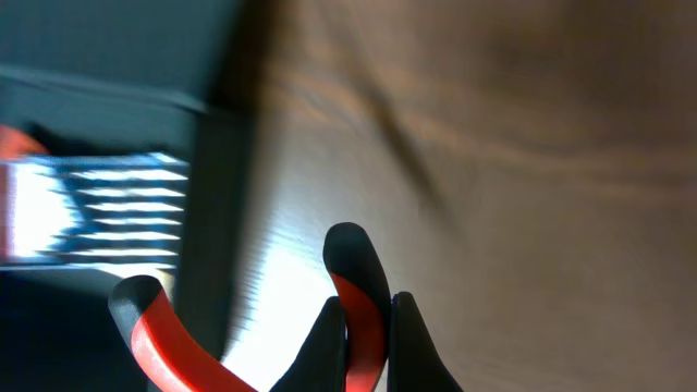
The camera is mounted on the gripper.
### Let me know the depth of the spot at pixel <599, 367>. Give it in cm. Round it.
24 cm

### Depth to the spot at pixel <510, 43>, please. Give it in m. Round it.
0.22 m

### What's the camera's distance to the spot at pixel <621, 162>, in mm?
222 mm

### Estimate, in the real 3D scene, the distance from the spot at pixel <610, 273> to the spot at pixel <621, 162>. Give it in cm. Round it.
7 cm

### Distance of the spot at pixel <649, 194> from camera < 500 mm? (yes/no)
yes

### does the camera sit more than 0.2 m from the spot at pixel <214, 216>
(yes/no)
yes

